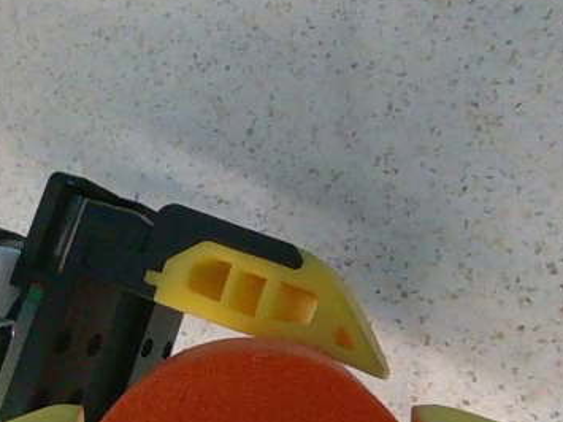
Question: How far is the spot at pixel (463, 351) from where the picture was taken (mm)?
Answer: Its depth is about 251 mm.

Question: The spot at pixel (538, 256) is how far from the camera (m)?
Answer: Looks like 0.239 m.

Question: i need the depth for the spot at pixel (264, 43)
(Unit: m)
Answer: Around 0.316 m.

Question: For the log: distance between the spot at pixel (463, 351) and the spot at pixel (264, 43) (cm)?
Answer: ~17.5 cm

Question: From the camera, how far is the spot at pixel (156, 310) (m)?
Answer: It's roughly 0.199 m from the lens.

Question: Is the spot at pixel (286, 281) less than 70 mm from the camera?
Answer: No.

